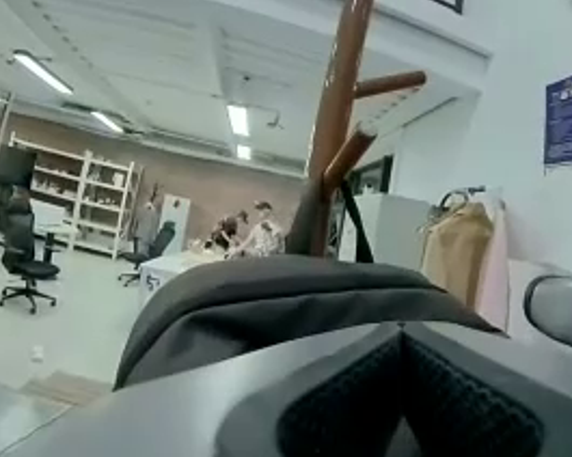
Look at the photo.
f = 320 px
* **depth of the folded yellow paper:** Not visible
